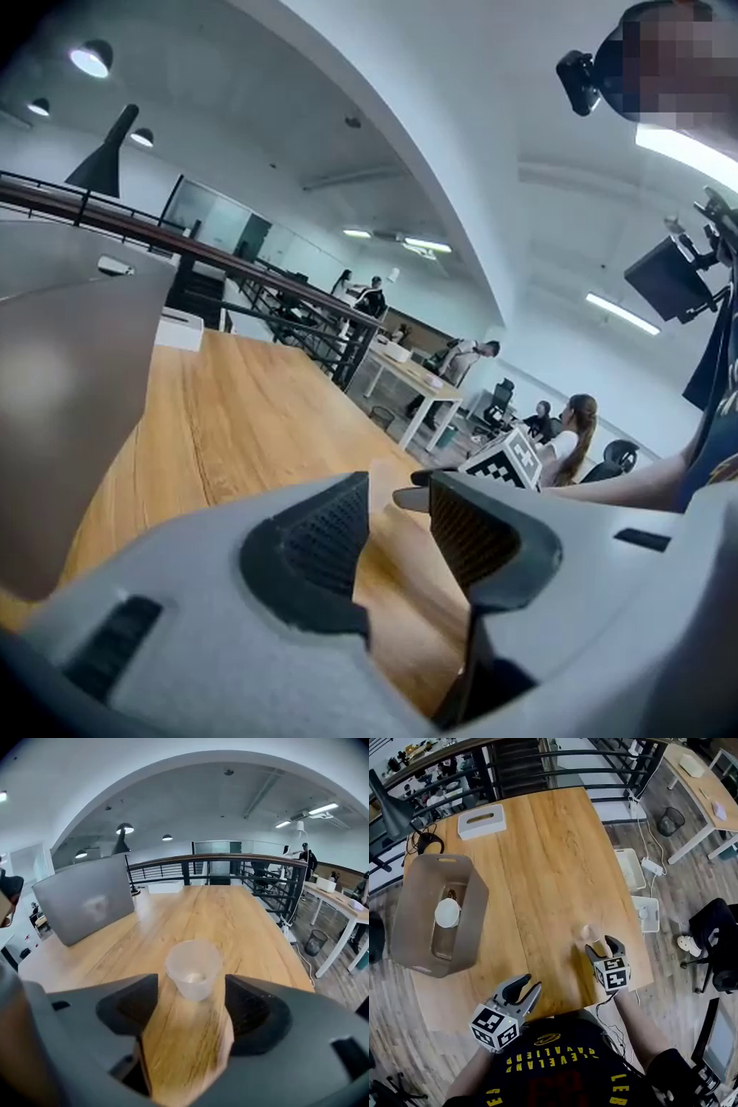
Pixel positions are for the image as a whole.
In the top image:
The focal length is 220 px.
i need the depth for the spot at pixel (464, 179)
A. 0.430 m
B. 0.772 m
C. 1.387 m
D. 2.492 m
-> C
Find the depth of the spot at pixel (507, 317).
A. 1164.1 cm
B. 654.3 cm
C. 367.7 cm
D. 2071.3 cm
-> C
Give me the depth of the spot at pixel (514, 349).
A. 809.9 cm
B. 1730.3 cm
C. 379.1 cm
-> C
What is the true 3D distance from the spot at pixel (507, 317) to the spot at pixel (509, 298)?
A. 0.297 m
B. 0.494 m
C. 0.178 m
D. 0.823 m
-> B
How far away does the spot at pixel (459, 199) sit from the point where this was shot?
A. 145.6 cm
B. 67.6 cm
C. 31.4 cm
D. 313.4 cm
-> A
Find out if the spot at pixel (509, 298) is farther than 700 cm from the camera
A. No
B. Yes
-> A
